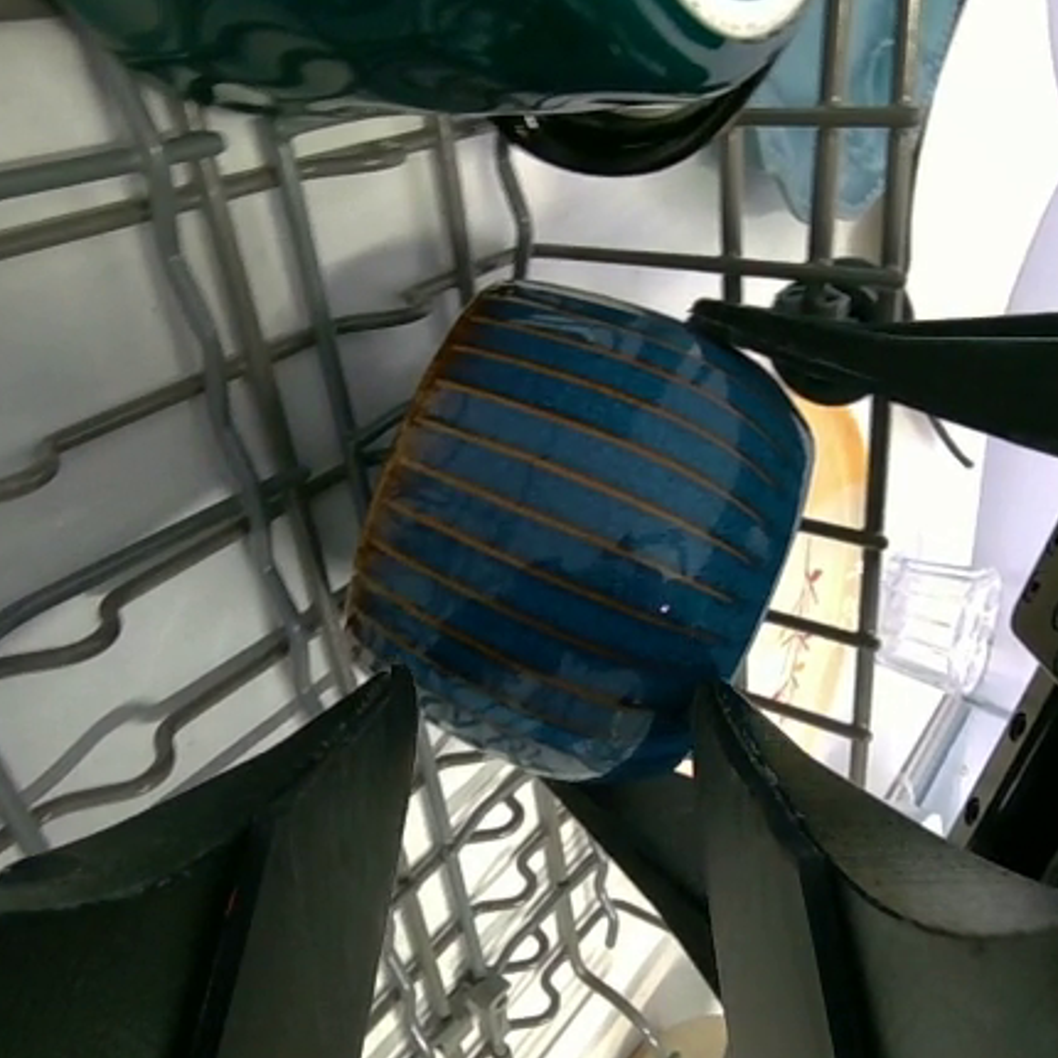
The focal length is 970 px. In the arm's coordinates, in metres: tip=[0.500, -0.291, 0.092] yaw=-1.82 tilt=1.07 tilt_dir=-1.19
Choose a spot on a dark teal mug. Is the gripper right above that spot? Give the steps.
Dark teal mug: at (535, 57)
Spot straight below the gripper: (551, 696)
Offset right in the image ≈ -0.011 m
Offset up in the image ≈ 0.086 m
Image right, in the arm's axes = (cos(yaw), sin(yaw)) = (cos(-1.82), sin(-1.82)) = (-0.247, -0.969)
Image up, in the arm's axes = (-sin(yaw), cos(yaw)) = (0.969, -0.247)
Move = offset right × image right + offset up × image up = -0.011 × (-0.247, -0.969) + 0.086 × (0.969, -0.247) = (0.086, -0.011) m
New position = tip + move = (0.500, -0.291) + (0.086, -0.011) = (0.586, -0.302) m
Length of the move = √(0.086² + (-0.011)²) = 0.087 m
Lined up (within 0.02 m)? 0.087 ≥ 0.02, so no
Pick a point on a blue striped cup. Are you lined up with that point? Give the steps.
Blue striped cup: at (584, 515)
Spot straight below the gripper: (551, 696)
Offset right in the image ≈ 0.008 m
Offset up in the image ≈ 0.027 m
Image right, in the arm's axes = (cos(yaw), sin(yaw)) = (cos(-1.82), sin(-1.82)) = (-0.247, -0.969)
Image up, in the arm's axes = (-sin(yaw), cos(yaw)) = (0.969, -0.247)
Move = offset right × image right + offset up × image up = 0.008 × (-0.247, -0.969) + 0.027 × (0.969, -0.247) = (0.024, -0.014) m
New position = tip + move = (0.500, -0.291) + (0.024, -0.014) = (0.524, -0.305) m
Length of the move = √(0.024² + (-0.014)²) = 0.028 m
Lined up (within 0.02 m)? 0.028 ≥ 0.02, so no
